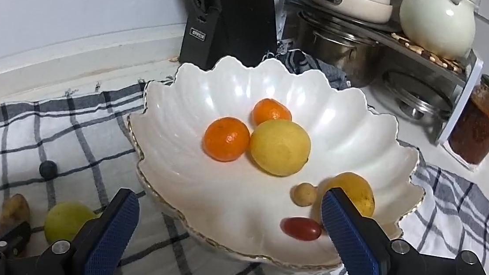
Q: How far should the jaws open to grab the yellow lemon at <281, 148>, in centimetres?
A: The estimated width of the yellow lemon at <281, 148> is 6 cm.
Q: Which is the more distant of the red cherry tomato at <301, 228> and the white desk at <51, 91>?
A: Between the white desk at <51, 91> and the red cherry tomato at <301, 228>, the one that lies farther from the camera is the white desk.
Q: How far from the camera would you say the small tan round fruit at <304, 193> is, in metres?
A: The small tan round fruit at <304, 193> has a depth from the camera of 0.24 m.
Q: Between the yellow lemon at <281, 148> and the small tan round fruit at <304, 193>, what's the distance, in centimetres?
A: The direct distance between the yellow lemon at <281, 148> and the small tan round fruit at <304, 193> works out to 5 cm.
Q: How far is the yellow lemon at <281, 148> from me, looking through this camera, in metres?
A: The yellow lemon at <281, 148> sits 0.25 m from the camera.
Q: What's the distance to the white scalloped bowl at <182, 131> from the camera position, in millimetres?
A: Looking through the camera, the white scalloped bowl at <182, 131> is about 291 mm away.
